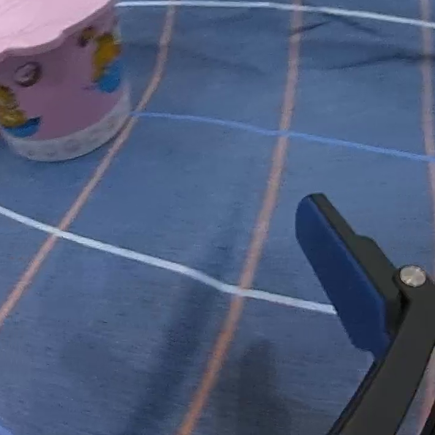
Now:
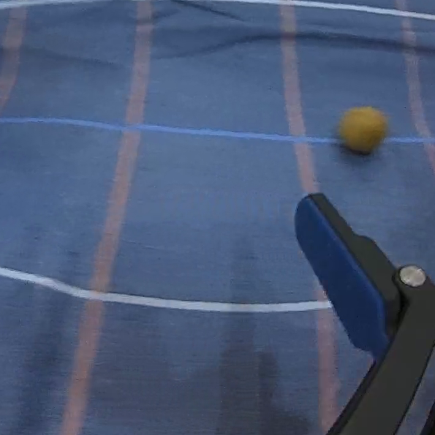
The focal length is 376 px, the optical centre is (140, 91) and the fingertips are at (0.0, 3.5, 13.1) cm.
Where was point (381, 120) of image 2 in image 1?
out of view
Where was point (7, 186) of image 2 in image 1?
[156, 178]
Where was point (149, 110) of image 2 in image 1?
[296, 118]
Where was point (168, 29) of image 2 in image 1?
[315, 41]
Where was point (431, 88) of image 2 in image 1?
out of view
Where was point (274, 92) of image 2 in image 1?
[411, 112]
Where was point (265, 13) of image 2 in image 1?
[406, 33]
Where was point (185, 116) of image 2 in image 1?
[330, 127]
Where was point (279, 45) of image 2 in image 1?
[418, 65]
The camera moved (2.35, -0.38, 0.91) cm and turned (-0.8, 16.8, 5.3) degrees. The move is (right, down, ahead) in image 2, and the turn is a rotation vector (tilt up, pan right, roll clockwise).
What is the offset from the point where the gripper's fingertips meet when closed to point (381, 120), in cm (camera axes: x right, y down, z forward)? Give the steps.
Same point in image 1: out of view, so can't triangulate
Depth ~ 16.7 cm
Right of the camera ~ 12.6 cm
Down from the camera ~ 1.5 cm
From the fingertips = (right, down, depth) - fingertips = (12.6, 1.5, 16.7) - (0.0, 3.5, 13.1) = (12.6, -2.0, 3.6) cm
Is that point where the fingertips would close? no
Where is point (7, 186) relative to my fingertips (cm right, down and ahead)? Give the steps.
Same point in image 1: (156, 178)
Lens distortion: too large to triangulate
Depth ~ 17.1 cm
Right of the camera ~ -6.5 cm
Down from the camera ~ 4.6 cm
From the fingertips = (right, down, depth) - fingertips = (-6.5, 4.6, 17.1) - (0.0, 3.5, 13.1) = (-6.5, 1.1, 4.0) cm
Is that point where the fingertips would close? no
